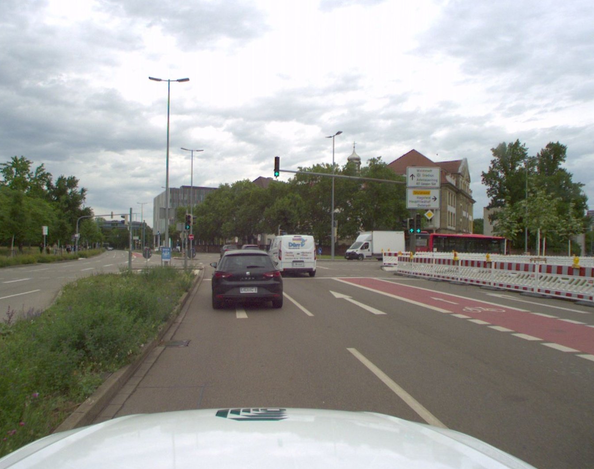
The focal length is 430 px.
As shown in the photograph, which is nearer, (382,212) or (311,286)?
(311,286)

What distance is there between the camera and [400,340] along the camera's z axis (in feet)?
23.8

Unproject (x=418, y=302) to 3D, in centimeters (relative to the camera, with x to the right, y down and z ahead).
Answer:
(315, 180, 1184)

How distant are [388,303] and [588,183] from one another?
8200 cm

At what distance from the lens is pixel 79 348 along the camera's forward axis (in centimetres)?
485

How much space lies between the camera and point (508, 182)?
83650 mm

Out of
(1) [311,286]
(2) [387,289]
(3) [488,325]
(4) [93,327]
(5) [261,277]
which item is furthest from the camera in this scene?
(1) [311,286]

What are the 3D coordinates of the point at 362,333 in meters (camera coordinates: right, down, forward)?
(1.12, 1.73, 7.73)

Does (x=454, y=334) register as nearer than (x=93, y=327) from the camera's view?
No

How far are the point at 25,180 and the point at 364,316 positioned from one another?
65426mm

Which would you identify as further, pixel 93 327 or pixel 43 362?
pixel 93 327

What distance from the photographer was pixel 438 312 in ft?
33.4

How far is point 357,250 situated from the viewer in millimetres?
45789

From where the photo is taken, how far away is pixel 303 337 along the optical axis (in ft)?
23.9

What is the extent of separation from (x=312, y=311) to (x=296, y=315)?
0.58m

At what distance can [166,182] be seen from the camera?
27.1 meters

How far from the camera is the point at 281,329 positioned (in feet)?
26.4

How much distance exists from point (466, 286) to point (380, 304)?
7738 mm

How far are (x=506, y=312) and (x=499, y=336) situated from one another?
285 centimetres

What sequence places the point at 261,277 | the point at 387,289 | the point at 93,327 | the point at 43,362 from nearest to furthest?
the point at 43,362, the point at 93,327, the point at 261,277, the point at 387,289

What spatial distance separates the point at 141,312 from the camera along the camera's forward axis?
20.8ft

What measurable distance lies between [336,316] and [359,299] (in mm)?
2976

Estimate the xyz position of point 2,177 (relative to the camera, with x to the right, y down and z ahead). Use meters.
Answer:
(-46.08, -8.88, 62.31)
